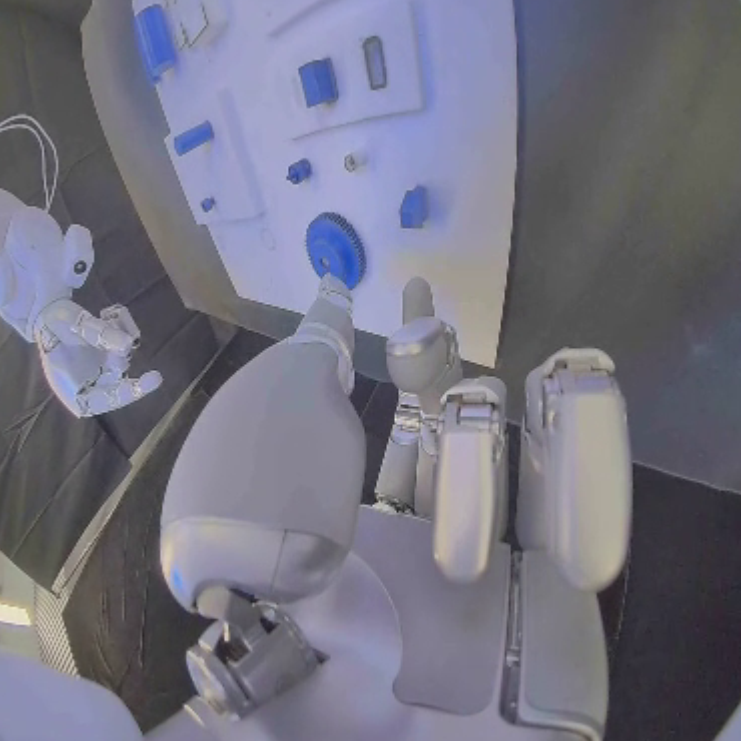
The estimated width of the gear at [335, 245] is 6 centimeters.
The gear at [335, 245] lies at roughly 21 centimeters from the camera.
